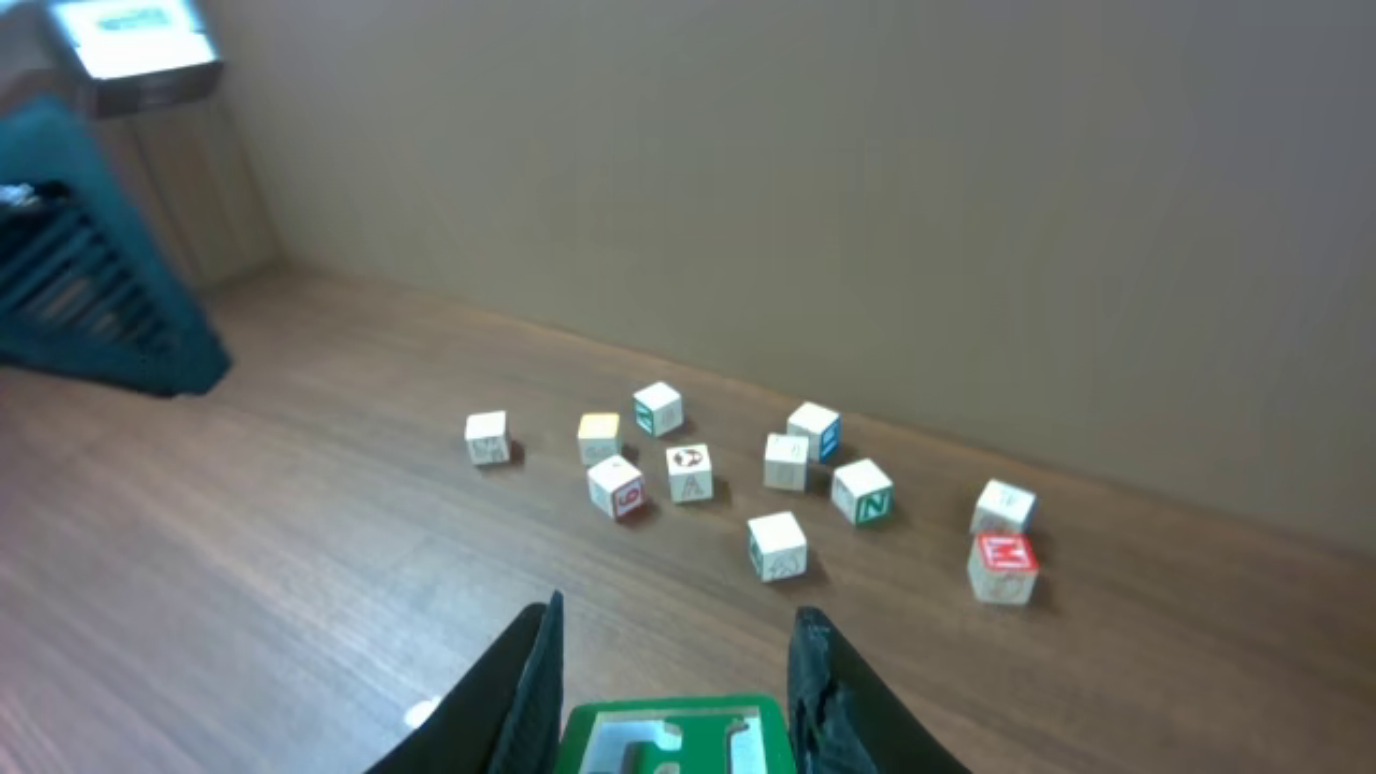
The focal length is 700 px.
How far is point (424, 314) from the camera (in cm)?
79.6
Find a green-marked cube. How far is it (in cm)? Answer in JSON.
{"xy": [669, 740], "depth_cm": 8.7}
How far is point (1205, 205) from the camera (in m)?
0.398
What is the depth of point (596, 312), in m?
0.712
